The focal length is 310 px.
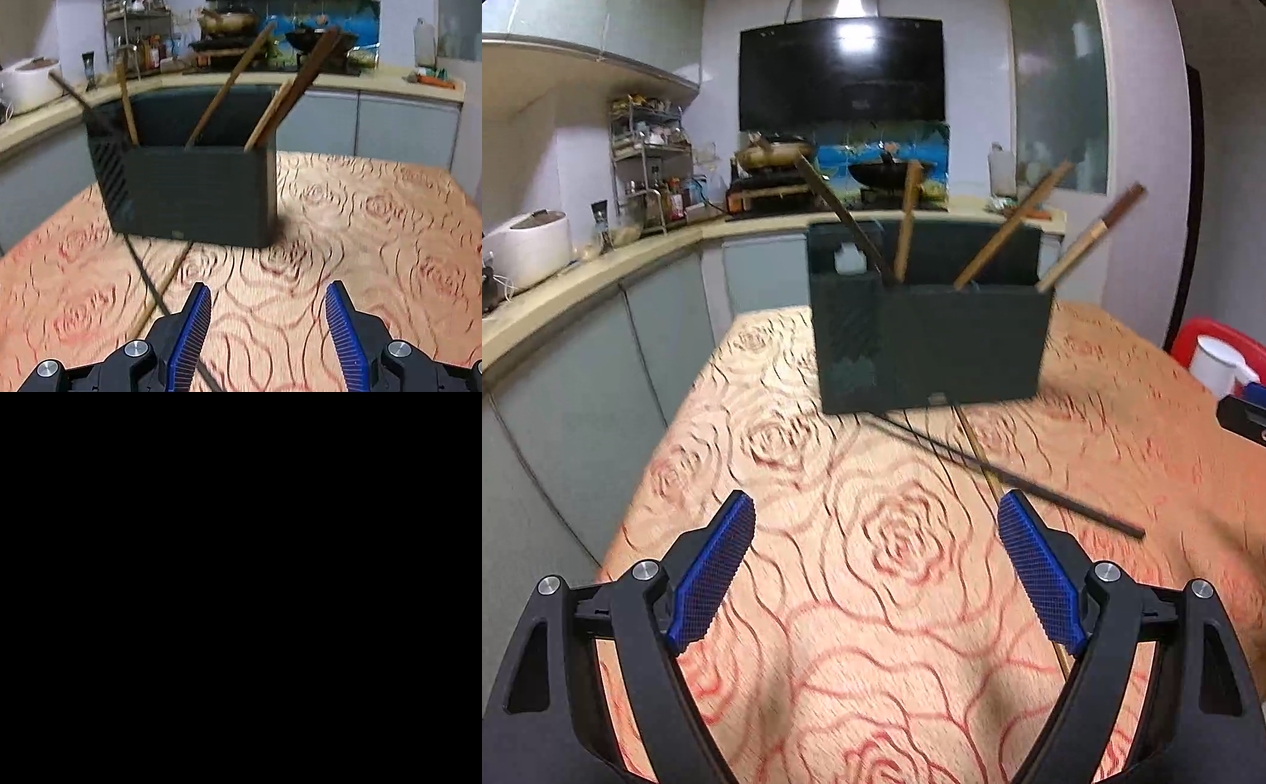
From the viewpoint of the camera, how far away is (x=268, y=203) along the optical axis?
314 mm

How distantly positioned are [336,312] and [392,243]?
0.848ft

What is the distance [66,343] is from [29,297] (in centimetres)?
9.8

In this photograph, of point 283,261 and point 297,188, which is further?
point 297,188

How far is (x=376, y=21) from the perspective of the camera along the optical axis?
4.215 feet

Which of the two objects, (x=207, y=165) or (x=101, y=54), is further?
(x=101, y=54)

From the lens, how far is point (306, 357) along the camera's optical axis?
0.207 m

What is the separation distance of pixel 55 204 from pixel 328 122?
961 millimetres

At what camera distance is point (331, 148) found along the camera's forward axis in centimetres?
112.2

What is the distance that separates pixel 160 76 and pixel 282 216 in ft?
3.964

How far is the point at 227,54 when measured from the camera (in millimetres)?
1206

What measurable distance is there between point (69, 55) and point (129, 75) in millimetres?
331

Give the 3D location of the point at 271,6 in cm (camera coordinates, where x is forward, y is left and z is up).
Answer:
(143.3, -14.0, 101.4)

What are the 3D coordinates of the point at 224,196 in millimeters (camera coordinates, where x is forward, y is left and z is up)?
(310, 16, 0)

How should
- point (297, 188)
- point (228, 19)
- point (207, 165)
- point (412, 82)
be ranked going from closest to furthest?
point (207, 165)
point (297, 188)
point (412, 82)
point (228, 19)

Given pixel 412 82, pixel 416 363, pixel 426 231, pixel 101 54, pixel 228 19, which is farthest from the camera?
pixel 101 54

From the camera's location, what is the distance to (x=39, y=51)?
111.3 cm

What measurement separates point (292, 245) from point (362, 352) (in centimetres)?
26.4

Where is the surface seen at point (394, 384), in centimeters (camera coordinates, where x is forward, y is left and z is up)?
(6.1, -3.8, -4.7)

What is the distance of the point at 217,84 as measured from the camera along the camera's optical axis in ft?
3.837

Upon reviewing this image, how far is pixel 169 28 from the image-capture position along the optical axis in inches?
64.46

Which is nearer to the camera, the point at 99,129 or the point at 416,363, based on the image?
the point at 416,363

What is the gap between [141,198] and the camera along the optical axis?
1.120 ft
